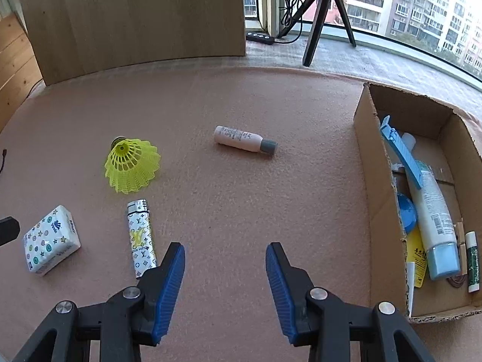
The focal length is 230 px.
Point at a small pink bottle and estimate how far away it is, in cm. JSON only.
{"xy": [234, 137], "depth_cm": 25.5}
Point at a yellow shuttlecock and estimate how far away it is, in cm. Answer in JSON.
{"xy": [133, 162], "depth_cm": 25.1}
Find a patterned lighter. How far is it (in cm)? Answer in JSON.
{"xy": [142, 244], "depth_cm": 20.7}
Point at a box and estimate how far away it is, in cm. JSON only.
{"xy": [51, 240], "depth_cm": 19.7}
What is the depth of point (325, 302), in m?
0.070
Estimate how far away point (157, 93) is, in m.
0.348
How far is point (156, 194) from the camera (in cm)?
24.6
